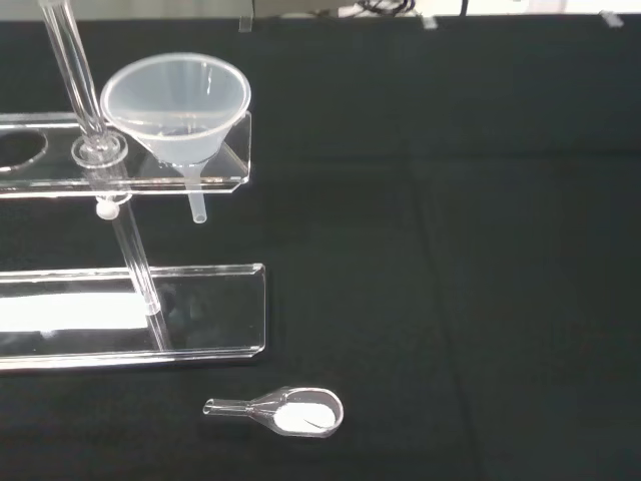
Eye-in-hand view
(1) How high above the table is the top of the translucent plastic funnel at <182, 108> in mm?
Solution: 229 mm
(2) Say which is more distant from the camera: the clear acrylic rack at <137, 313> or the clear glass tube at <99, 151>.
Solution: the clear acrylic rack
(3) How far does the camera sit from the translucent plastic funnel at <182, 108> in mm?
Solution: 403 mm
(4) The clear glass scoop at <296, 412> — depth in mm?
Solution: 469 mm
